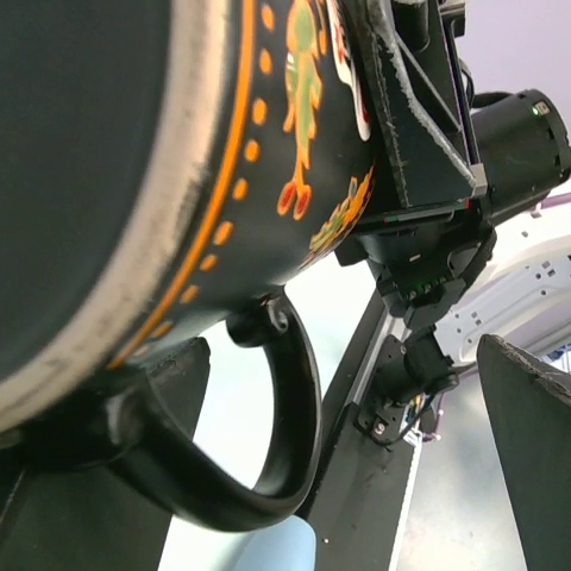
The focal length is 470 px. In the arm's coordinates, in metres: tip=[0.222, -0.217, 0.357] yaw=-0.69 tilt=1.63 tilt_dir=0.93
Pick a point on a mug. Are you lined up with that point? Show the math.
Mug: at (169, 154)
Spot straight below the gripper: (66, 568)
Gap right in the picture ≈ -0.071 m, after correcting for the viewing angle (in raw pixels, the point is right of the landing spot)
Gap up in the picture ≈ -0.048 m, after correcting for the viewing angle (in raw pixels, the point is above the landing spot)
Picture right, in the arm's axes = (cos(yaw), sin(yaw)) = (cos(-0.69), sin(-0.69)) = (0.771, -0.637)
Picture up, in the arm's axes = (-sin(yaw), cos(yaw)) = (0.637, 0.771)
Move = gap right × picture right + gap up × picture up = -0.071 × (0.771, -0.637) + (-0.048) × (0.637, 0.771) = (-0.085, 0.008) m
Goal = tip + move = (0.222, -0.217) + (-0.085, 0.008) = (0.137, -0.209) m
Length of the move = √((-0.085)² + 0.008²) = 0.085 m
Lined up (within 0.02 m)? 0.085 ≥ 0.02, so no
